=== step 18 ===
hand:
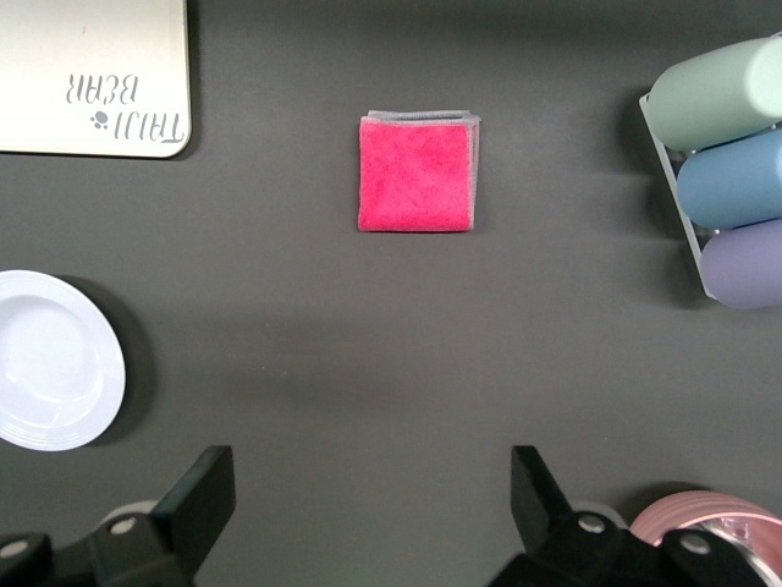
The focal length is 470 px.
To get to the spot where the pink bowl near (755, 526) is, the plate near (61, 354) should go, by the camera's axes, 78 cm to the right, 18 cm down and 6 cm back.
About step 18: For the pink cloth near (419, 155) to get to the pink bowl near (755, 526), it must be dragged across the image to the right.
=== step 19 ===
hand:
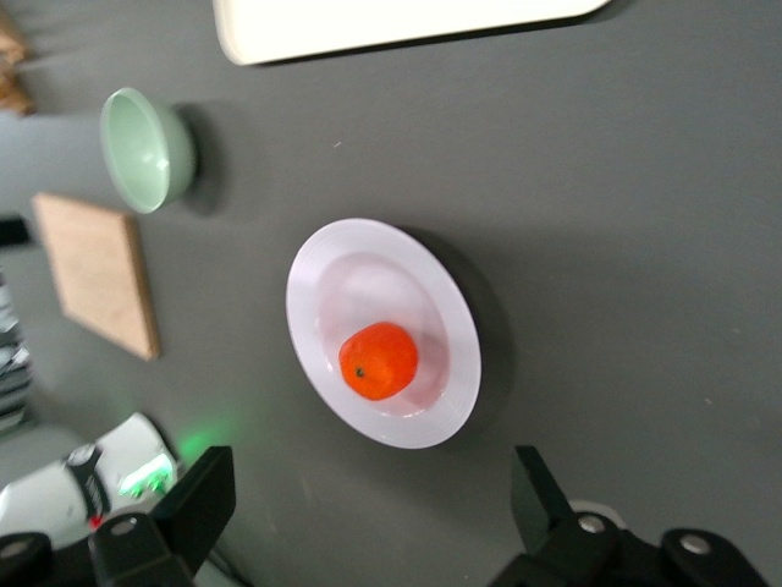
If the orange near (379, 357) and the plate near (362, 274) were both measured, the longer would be the plate.
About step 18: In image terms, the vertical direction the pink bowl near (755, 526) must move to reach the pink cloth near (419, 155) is up.
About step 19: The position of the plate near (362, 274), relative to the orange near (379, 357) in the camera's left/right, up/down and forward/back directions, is 2 cm to the left, 7 cm up and 3 cm forward.
